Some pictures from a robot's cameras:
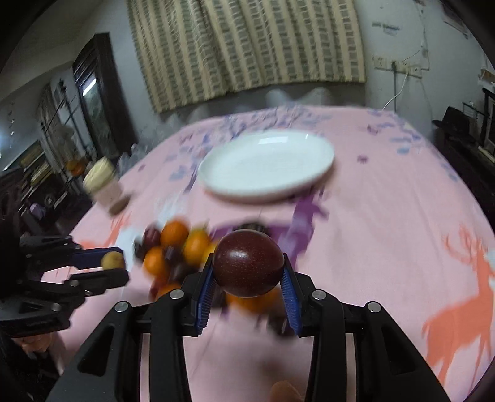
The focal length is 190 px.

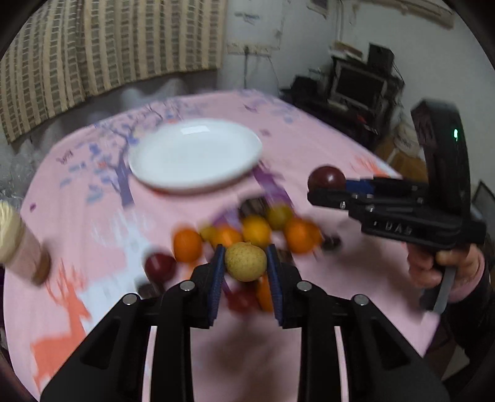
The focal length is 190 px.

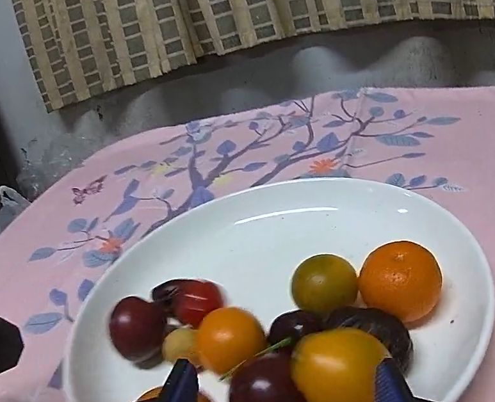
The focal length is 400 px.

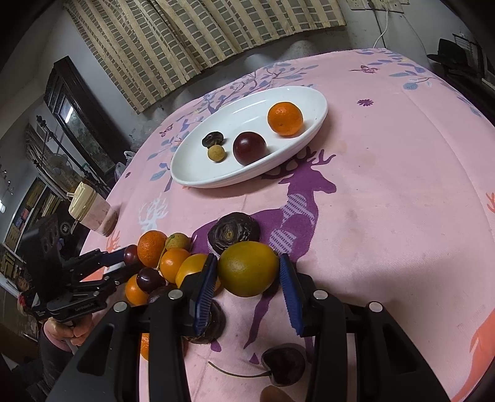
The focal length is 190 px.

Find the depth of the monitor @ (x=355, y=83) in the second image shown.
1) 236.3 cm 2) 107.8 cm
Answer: 2) 107.8 cm
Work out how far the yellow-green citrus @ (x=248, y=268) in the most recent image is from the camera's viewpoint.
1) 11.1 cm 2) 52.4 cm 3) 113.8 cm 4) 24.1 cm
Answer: 1) 11.1 cm
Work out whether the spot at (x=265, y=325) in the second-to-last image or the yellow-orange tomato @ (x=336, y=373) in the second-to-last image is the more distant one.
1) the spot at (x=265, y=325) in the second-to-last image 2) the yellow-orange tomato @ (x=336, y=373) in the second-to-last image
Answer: 1) the spot at (x=265, y=325) in the second-to-last image
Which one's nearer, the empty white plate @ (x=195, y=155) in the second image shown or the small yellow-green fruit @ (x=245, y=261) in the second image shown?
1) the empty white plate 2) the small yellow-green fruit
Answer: 2) the small yellow-green fruit
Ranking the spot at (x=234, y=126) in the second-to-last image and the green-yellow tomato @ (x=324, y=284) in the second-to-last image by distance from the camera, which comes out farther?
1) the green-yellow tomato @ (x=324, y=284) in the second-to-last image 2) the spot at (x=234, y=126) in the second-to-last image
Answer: 2) the spot at (x=234, y=126) in the second-to-last image
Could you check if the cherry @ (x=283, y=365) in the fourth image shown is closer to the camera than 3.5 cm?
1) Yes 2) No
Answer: 2) No
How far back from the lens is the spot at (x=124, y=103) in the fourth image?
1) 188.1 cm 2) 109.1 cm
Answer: 2) 109.1 cm
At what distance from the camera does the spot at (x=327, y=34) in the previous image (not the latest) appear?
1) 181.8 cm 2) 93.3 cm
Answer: 2) 93.3 cm
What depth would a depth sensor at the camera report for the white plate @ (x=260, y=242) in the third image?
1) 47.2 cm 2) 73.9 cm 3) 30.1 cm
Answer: 3) 30.1 cm
